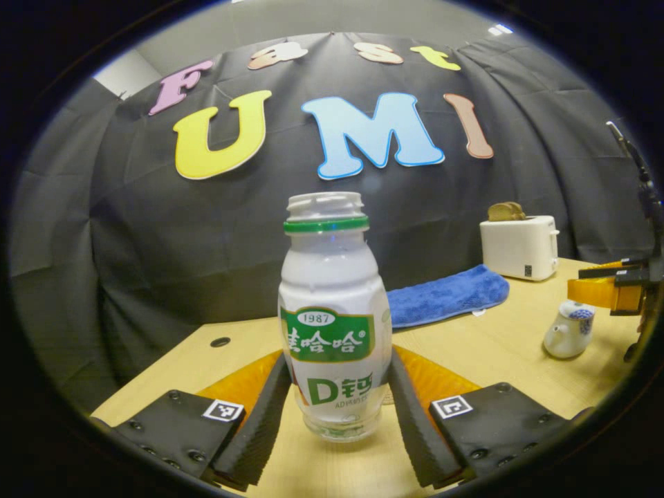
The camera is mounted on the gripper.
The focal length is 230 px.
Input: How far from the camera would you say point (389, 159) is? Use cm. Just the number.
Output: 55.5
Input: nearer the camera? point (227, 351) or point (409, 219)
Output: point (227, 351)
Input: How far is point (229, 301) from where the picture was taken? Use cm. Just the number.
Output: 56.3
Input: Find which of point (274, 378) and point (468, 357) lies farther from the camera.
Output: point (468, 357)
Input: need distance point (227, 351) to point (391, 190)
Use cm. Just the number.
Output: 61.5
